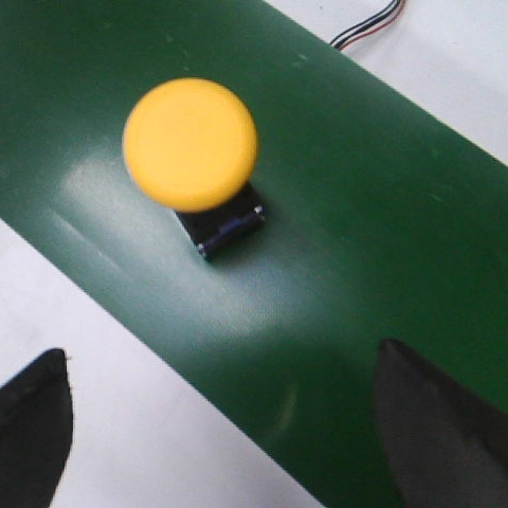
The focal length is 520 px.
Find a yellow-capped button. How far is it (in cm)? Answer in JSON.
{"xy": [191, 137], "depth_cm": 11.6}
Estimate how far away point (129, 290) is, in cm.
20.9
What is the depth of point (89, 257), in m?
0.211
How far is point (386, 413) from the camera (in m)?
0.108
